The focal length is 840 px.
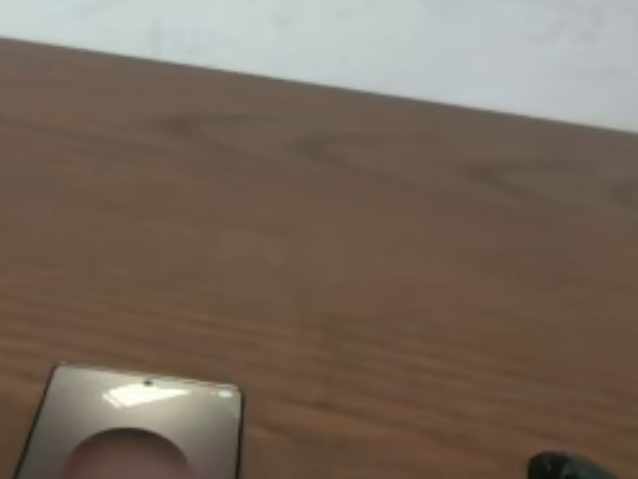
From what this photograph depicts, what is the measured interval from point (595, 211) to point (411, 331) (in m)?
0.196

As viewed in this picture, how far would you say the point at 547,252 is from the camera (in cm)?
48.2

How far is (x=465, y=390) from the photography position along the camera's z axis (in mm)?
373

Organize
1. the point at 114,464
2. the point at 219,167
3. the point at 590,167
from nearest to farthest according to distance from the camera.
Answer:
the point at 114,464 → the point at 219,167 → the point at 590,167

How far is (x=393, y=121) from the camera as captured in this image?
588mm

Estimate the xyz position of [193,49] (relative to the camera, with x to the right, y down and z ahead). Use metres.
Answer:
(-0.093, -0.138, 0.596)

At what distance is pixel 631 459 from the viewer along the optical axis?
0.360m

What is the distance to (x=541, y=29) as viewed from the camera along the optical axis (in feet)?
1.999

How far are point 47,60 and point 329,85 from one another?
0.205 meters

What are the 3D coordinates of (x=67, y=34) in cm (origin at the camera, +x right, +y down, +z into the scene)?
(-18.3, -14.9, 58.4)

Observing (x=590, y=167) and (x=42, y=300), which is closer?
(x=42, y=300)

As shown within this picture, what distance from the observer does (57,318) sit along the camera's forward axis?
35.2 centimetres

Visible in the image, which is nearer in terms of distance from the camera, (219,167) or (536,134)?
(219,167)

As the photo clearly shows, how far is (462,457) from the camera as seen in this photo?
339 mm

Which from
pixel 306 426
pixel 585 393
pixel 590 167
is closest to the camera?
pixel 306 426

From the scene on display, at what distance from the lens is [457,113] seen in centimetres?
62.2

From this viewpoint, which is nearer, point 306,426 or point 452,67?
point 306,426

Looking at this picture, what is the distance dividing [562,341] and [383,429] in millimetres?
119

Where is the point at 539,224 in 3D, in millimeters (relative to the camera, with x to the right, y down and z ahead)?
(127, -10, 509)

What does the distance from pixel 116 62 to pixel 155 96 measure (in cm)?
5.6

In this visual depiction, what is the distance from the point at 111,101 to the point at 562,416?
33.0 centimetres

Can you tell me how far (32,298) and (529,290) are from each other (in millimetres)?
249

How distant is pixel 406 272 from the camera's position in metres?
0.436
